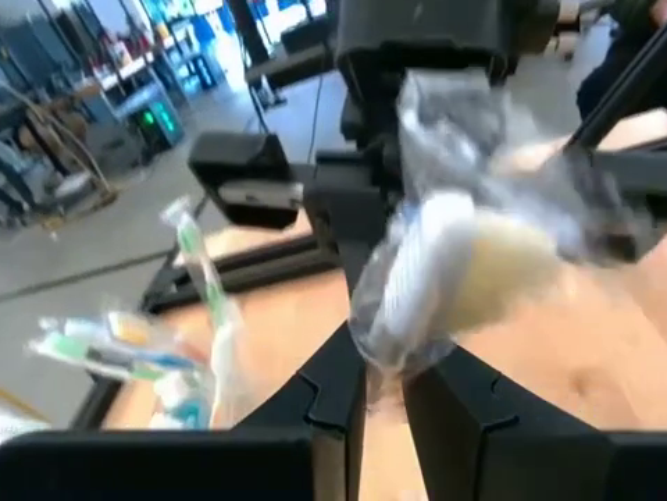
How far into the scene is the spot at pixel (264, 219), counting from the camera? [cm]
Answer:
about 22.2 cm
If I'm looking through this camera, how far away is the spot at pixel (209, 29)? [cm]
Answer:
about 506.7 cm
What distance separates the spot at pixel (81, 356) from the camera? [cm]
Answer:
about 32.6 cm
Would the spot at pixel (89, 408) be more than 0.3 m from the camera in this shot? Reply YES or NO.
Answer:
YES
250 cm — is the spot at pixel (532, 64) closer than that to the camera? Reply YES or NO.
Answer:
NO
